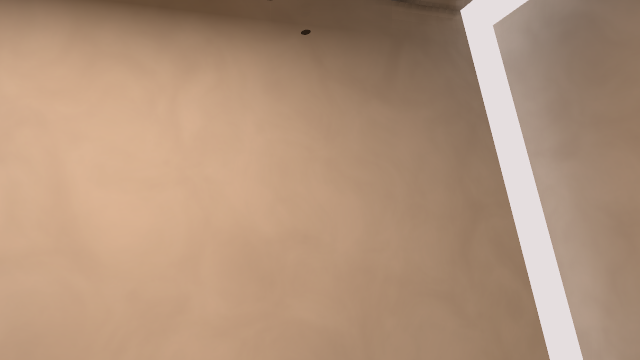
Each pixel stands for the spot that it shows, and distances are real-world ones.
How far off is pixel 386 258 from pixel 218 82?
43.49 inches

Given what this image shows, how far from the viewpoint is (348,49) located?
7.441 ft

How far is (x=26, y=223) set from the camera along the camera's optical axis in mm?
1472

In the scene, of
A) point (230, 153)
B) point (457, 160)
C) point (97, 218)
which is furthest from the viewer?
point (457, 160)

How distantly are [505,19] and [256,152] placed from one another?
6.737 ft

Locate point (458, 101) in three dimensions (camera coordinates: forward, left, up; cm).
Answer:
(253.3, -80.1, 45.4)

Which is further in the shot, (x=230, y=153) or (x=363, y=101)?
(x=363, y=101)

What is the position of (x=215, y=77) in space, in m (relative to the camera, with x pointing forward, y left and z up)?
(1.903, 0.454, 0.445)

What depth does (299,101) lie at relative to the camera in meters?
2.061

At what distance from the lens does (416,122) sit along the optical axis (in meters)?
2.351

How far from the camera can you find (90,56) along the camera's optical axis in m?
1.695

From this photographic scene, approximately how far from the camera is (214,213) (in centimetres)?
175.7

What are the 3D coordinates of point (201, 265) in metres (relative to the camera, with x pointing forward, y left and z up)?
(1.687, 0.456, -0.329)

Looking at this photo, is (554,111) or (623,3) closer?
(623,3)

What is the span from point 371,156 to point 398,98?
1.302 feet

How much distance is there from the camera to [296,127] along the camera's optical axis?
79.50 inches

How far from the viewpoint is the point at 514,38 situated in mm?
2868

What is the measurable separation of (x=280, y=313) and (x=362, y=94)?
1144mm

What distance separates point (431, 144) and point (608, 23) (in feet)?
3.770

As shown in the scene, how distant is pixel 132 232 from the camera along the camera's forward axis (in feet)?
5.277

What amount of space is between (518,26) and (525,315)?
179.6 centimetres

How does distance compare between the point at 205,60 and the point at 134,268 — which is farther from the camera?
the point at 205,60

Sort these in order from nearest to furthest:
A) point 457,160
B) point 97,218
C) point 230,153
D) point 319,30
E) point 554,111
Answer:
point 97,218 < point 230,153 < point 319,30 < point 457,160 < point 554,111
